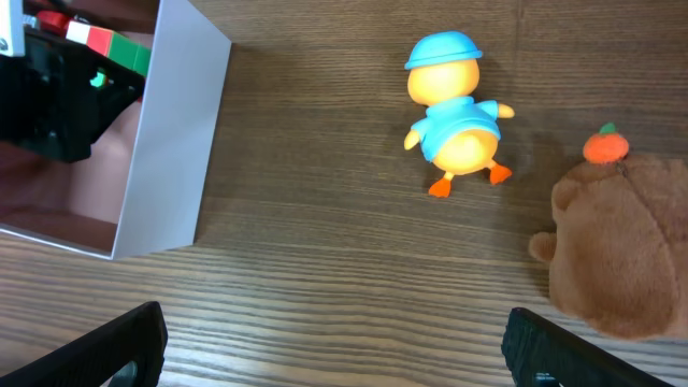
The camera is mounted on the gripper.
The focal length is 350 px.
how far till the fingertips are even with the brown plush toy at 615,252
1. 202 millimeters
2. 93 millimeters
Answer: 2
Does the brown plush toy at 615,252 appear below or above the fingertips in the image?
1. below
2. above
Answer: 2
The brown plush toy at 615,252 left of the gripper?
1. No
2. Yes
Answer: 1
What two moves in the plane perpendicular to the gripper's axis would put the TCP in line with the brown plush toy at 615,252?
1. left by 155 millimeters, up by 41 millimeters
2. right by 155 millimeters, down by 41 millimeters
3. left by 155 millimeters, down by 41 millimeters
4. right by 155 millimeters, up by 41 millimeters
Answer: 2
